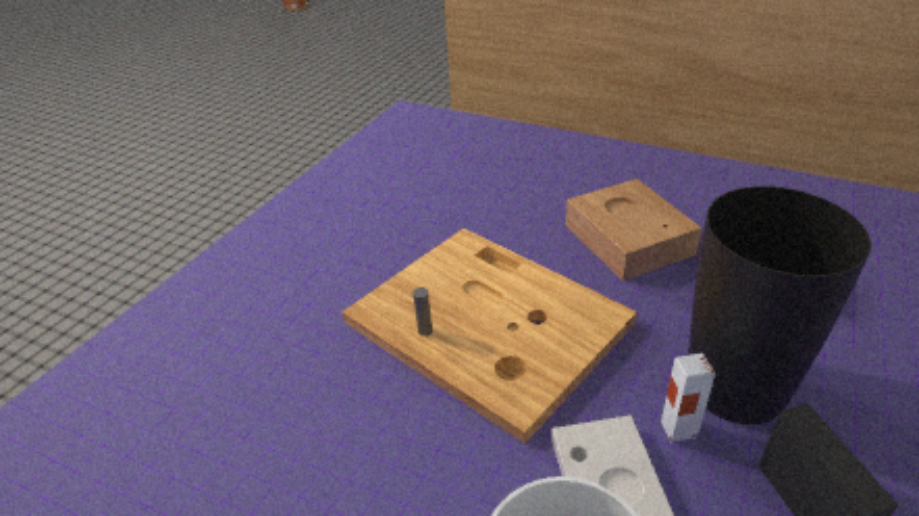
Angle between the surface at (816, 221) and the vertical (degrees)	2°
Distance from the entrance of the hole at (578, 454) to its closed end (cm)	1.0 cm
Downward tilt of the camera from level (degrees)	38°
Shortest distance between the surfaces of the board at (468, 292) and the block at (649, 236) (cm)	3.8 cm
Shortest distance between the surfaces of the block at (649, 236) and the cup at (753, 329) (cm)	9.4 cm
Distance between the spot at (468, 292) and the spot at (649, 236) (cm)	16.4 cm
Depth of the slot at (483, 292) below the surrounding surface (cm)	0.4 cm
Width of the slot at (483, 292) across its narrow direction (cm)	1.8 cm
